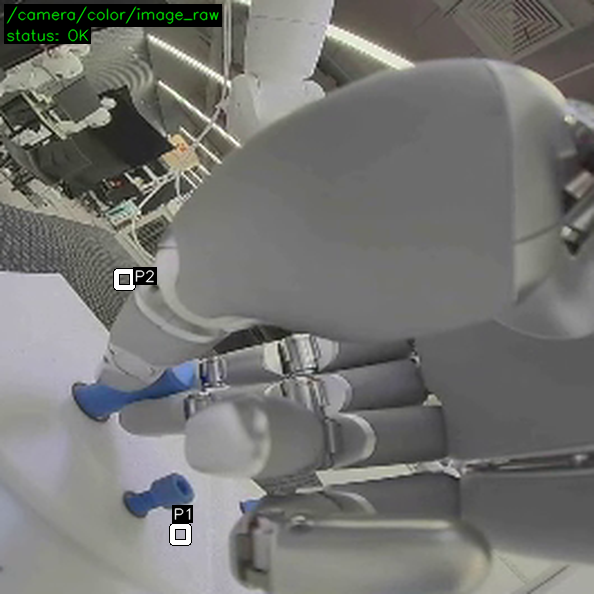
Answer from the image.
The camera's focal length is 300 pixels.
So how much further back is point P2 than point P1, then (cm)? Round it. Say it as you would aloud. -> Thirty centimetres.
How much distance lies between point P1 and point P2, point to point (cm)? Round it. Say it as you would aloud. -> Thirty-seven centimetres.
